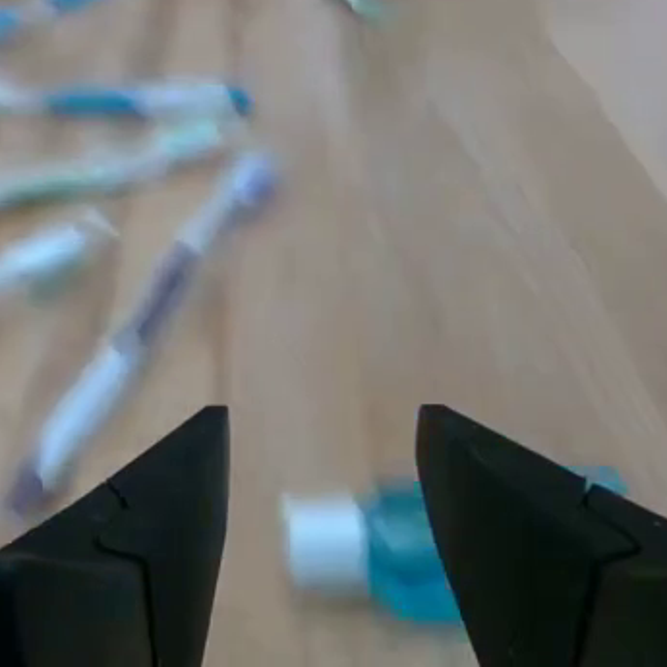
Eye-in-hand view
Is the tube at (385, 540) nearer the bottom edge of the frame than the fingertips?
Yes.
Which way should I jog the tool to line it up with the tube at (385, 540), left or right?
Right, that's it.
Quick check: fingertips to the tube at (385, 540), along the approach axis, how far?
Estimated 3.2 centimetres.
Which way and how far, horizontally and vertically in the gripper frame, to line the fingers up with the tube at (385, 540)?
Go 2.1 centimetres to the right and 5.1 centimetres down.
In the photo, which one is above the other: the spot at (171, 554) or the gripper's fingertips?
In the photo, the gripper's fingertips are above the spot at (171, 554).
